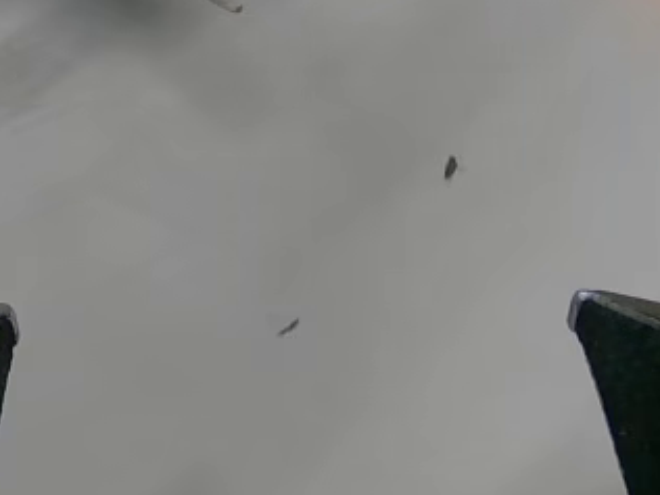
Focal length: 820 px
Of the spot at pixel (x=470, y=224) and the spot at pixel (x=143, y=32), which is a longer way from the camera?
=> The spot at pixel (x=143, y=32).
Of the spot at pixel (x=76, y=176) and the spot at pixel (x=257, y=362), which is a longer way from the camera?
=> The spot at pixel (x=76, y=176).
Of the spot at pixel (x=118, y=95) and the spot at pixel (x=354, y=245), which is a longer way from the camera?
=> The spot at pixel (x=118, y=95).
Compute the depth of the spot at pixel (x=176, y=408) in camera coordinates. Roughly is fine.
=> About 0.18 metres.
